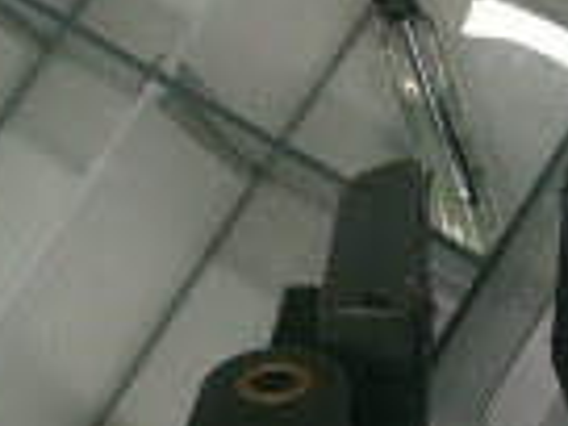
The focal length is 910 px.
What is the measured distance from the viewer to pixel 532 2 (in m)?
0.149

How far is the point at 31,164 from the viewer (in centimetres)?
16.8

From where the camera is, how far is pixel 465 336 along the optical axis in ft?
0.301

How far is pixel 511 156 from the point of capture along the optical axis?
14.4 cm

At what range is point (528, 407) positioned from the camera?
13.5 centimetres

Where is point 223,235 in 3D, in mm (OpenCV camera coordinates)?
(-9, 4, 153)

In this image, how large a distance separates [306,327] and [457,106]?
0.072m

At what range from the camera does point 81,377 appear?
0.462ft

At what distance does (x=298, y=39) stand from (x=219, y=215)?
0.031 metres

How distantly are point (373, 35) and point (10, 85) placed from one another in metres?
0.065

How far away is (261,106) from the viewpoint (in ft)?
0.471

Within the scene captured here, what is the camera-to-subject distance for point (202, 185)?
14.0 centimetres

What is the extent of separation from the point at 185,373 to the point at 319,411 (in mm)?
85

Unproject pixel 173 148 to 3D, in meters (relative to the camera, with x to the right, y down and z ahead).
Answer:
(-0.014, -0.009, 0.127)

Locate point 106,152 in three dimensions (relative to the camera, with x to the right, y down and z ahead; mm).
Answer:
(-21, -7, 116)

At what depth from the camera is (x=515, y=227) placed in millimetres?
83
